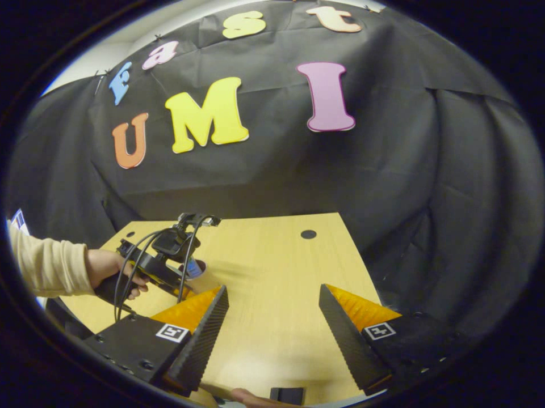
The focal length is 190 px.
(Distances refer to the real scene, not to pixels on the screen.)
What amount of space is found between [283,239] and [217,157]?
0.43 m

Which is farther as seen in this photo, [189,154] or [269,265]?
[189,154]

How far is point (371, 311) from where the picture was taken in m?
0.09

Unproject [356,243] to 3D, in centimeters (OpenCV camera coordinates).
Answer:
(38.4, 20.1, 75.1)

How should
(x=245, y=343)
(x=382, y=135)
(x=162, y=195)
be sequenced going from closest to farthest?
1. (x=245, y=343)
2. (x=382, y=135)
3. (x=162, y=195)

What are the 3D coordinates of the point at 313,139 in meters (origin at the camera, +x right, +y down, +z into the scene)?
(0.136, -0.248, 0.574)

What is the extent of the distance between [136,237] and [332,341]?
0.90 metres

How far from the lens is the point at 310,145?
58.6 cm

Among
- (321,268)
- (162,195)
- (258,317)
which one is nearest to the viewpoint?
(258,317)

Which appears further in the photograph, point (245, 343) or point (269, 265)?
point (269, 265)

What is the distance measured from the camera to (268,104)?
1.784ft

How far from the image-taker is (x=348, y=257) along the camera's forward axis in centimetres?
46.4

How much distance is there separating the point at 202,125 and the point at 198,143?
0.276ft

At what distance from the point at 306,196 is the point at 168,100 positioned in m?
0.78

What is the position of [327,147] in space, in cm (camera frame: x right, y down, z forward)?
(18.9, -22.1, 58.0)

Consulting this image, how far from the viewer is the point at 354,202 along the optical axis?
66.6 centimetres

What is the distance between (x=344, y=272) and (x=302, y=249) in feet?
0.51

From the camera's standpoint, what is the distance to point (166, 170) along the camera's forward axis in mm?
719

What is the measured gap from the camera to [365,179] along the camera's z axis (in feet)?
2.00

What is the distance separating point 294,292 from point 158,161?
2.660 ft

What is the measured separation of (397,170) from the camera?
0.56 metres

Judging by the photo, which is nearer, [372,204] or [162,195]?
[372,204]

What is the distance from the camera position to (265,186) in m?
0.69
